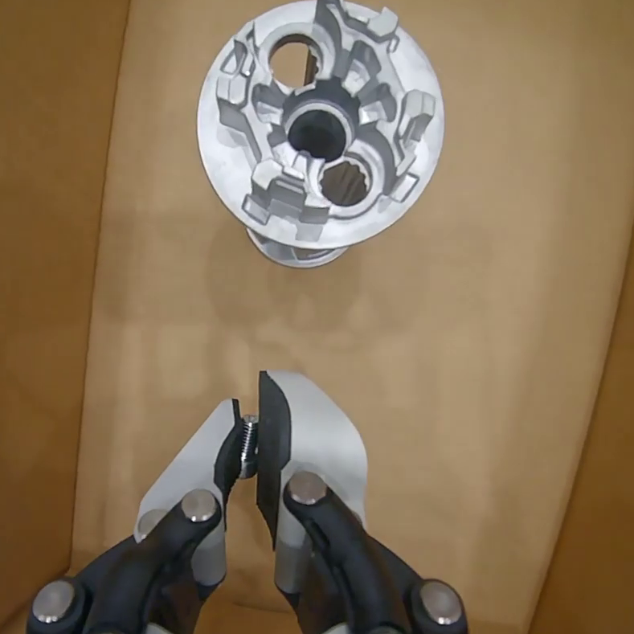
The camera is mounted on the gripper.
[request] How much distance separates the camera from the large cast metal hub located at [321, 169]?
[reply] 9.3 cm
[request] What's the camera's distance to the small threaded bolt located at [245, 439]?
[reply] 11.8 cm
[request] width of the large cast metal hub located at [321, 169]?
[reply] 6.0 cm
